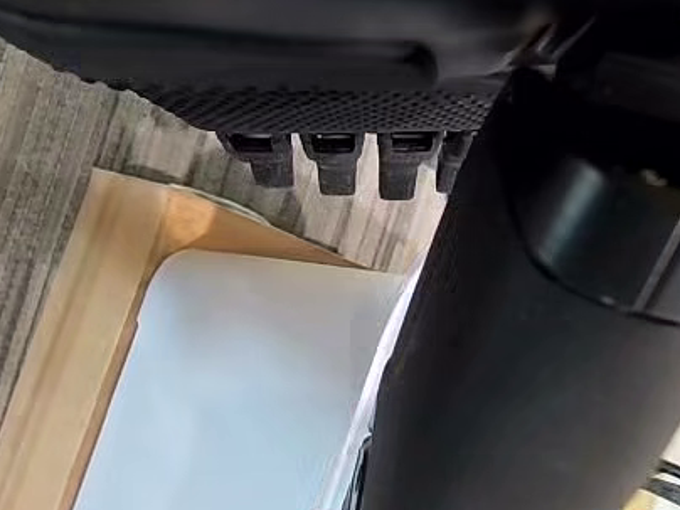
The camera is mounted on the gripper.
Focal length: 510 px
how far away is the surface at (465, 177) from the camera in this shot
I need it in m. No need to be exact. approximately 0.07m
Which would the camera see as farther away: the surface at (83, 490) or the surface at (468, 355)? the surface at (83, 490)
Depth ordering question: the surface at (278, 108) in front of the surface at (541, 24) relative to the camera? no
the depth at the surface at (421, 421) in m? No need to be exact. approximately 0.08m
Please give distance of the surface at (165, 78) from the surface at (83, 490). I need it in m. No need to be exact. approximately 0.51m
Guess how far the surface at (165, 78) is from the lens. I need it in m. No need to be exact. approximately 0.06m
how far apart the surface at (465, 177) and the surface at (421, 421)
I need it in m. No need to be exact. approximately 0.04m
